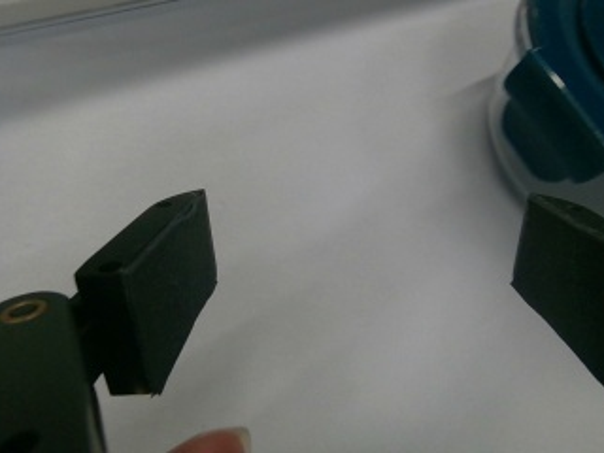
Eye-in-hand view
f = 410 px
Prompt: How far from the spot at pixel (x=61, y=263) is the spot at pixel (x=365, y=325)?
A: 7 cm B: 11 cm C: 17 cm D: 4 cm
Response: B: 11 cm

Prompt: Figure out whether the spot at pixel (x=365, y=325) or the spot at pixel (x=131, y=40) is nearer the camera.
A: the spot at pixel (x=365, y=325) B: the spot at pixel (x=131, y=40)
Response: A: the spot at pixel (x=365, y=325)

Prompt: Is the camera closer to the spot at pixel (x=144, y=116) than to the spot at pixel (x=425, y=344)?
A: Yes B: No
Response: B: No

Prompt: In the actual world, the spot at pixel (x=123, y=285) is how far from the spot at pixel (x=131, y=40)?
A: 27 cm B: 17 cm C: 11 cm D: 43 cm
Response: B: 17 cm

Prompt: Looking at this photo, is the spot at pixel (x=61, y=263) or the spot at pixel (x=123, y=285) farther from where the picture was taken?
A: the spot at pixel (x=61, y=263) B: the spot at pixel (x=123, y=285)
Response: A: the spot at pixel (x=61, y=263)

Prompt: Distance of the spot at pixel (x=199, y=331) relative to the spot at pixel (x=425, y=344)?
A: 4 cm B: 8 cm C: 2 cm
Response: B: 8 cm

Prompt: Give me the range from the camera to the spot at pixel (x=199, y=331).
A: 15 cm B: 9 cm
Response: A: 15 cm

